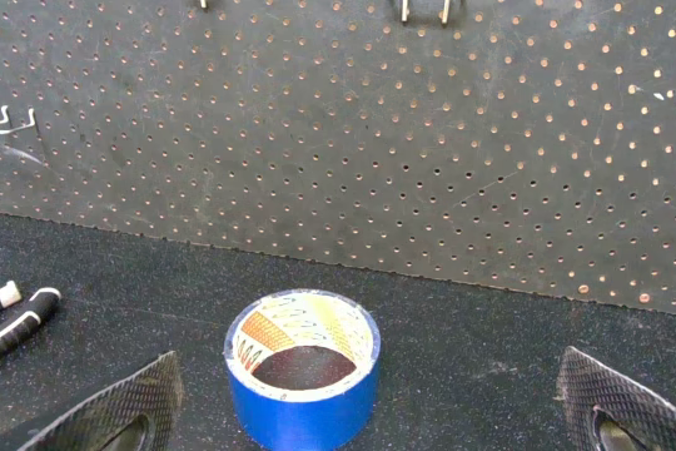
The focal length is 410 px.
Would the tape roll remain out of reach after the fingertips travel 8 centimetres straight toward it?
Yes.
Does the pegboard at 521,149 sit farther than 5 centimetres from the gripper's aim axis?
Yes.
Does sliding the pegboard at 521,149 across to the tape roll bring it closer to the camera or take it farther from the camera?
Closer.
